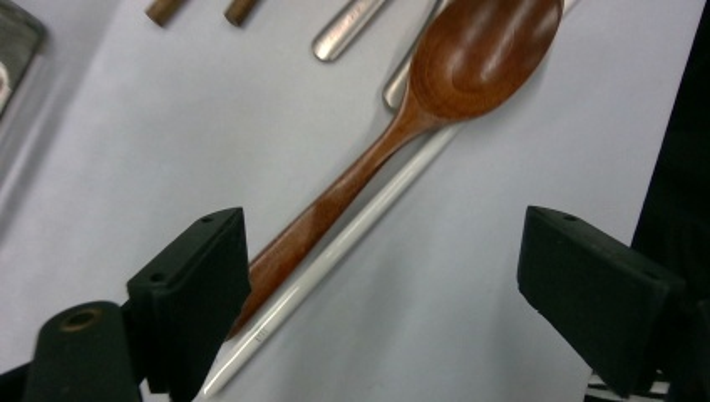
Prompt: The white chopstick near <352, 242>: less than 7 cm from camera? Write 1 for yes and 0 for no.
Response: 0

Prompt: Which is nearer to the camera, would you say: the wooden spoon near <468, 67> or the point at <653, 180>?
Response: The wooden spoon near <468, 67>.

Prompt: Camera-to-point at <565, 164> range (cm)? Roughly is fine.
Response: Around 15 cm.

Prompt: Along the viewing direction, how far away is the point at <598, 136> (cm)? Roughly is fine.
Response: Around 15 cm.

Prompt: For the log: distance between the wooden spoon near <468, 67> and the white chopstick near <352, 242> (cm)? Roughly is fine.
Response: Around 8 cm.

